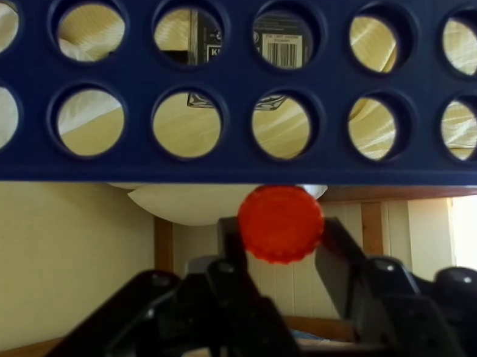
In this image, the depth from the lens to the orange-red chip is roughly 161 mm.
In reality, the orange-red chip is 30 mm wide.
